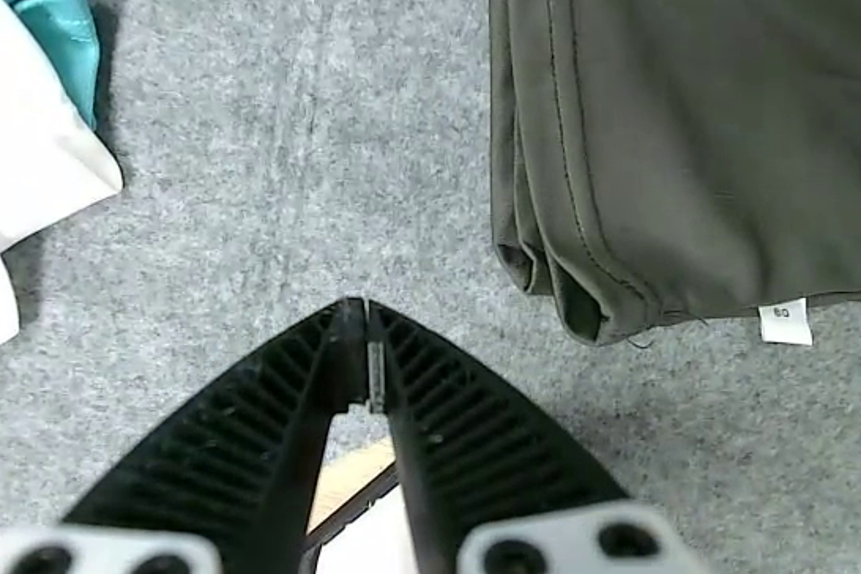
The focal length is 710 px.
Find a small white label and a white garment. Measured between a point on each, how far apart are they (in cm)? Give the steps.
Small white label: at (784, 320), depth: about 23.0 cm
White garment: at (7, 161), depth: about 20.6 cm
Difference in the image plane: about 24.1 cm
Depth difference = 23.0 - 20.6 = 2.4 cm
Distance = sqrt(difference in the image plane^2 + depth difference^2) = sqrt(24.1^2 + 2.4^2) = 24.2 cm
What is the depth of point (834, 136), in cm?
21.2
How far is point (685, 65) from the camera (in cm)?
20.7
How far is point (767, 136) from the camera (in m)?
0.212
